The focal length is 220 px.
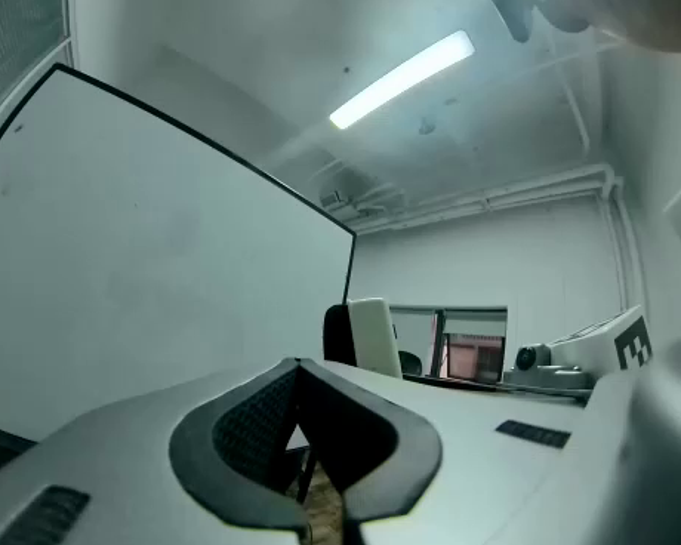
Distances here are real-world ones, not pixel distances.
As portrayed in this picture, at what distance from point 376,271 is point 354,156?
62.36 inches

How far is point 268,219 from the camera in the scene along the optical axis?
65.0cm

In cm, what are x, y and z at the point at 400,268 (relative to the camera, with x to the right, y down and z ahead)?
(79.2, -4.3, 298.7)

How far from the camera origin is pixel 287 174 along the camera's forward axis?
277.2 cm

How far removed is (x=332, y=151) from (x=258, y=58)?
152.1 centimetres

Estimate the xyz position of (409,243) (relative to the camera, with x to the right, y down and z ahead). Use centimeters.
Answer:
(92.0, -37.2, 297.6)

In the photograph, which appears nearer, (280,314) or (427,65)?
(280,314)

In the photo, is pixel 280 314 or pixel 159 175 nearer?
pixel 159 175

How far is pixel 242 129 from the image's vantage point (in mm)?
2239

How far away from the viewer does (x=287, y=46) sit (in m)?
1.552

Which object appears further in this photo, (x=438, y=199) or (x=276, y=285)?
(x=438, y=199)

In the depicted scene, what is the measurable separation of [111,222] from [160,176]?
0.164 meters

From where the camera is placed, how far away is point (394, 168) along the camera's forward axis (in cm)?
233.7

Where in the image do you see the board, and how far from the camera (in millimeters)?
[116,283], 334 millimeters

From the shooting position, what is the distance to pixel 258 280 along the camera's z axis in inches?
24.31

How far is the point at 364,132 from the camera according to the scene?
6.634ft

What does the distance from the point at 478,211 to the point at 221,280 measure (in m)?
2.576

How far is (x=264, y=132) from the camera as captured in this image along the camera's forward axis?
2.456m
